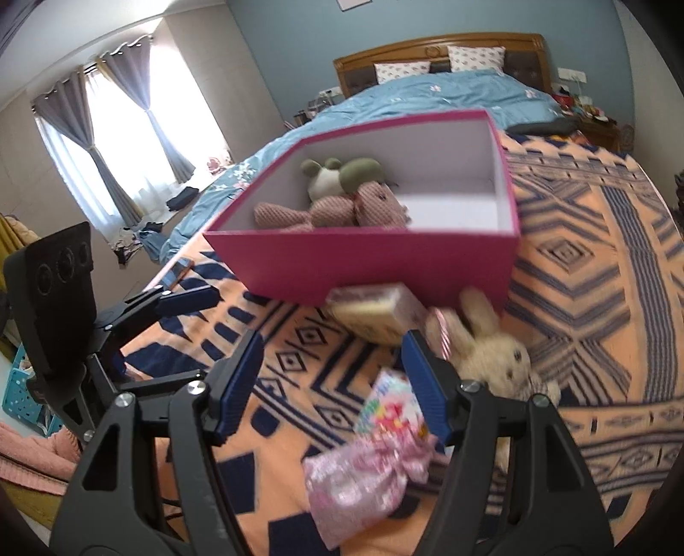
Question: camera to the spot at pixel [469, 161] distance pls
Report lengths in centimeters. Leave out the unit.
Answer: 29.9

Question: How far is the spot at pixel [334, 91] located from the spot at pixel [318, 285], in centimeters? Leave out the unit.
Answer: 255.0

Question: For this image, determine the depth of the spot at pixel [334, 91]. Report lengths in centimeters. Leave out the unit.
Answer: 211.9

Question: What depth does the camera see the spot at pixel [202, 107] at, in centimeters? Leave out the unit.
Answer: 198.1

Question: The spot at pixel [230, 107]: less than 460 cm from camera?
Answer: yep

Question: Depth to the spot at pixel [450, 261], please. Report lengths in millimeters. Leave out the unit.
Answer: 146

